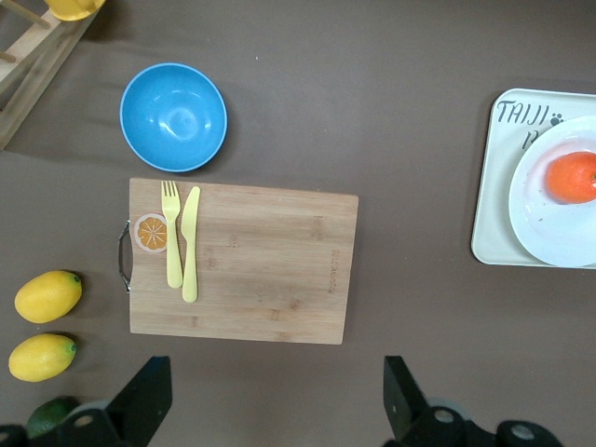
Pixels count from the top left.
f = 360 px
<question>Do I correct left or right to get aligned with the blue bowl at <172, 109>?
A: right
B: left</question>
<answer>B</answer>
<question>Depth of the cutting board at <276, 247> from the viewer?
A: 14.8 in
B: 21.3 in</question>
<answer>B</answer>
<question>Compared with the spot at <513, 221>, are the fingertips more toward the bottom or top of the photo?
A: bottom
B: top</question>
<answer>A</answer>
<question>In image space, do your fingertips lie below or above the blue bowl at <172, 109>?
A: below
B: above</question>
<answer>A</answer>
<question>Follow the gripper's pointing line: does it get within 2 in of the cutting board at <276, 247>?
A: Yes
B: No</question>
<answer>A</answer>
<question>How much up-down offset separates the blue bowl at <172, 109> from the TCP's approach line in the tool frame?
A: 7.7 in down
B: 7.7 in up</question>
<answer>B</answer>
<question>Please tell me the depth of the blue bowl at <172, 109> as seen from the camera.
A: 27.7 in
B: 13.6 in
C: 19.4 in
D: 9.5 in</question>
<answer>C</answer>
